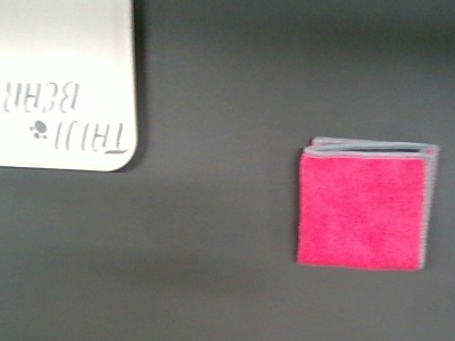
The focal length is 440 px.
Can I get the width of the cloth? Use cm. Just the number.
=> 12.2
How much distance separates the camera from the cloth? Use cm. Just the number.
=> 41.4
